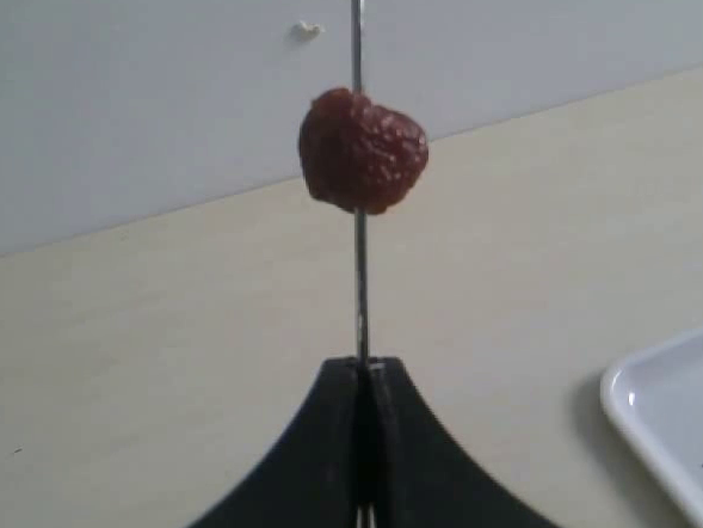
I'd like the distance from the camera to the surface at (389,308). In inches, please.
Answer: ~15.3 in
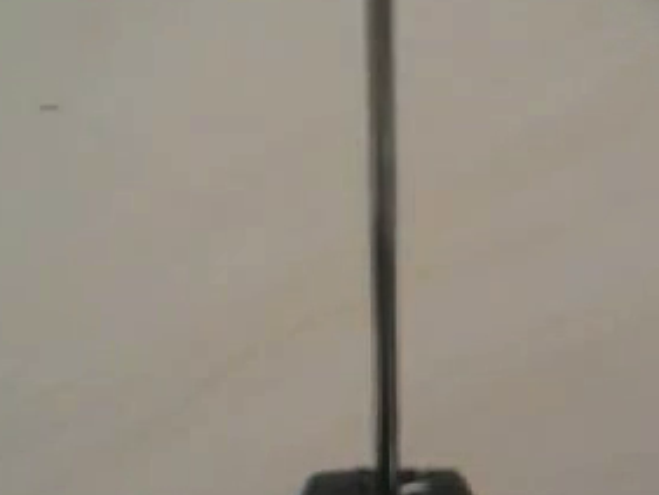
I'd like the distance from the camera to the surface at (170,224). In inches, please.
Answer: ~7.6 in
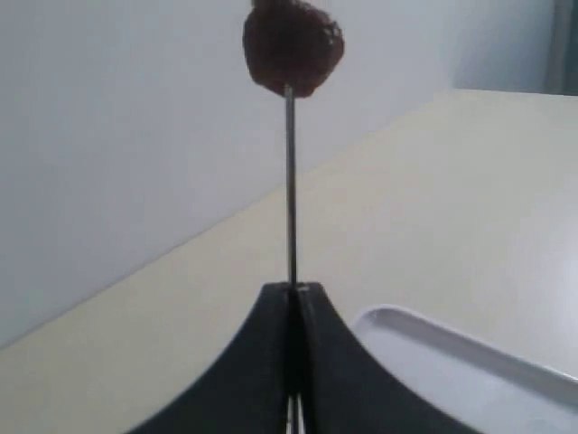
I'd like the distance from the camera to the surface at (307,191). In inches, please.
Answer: ~25.3 in
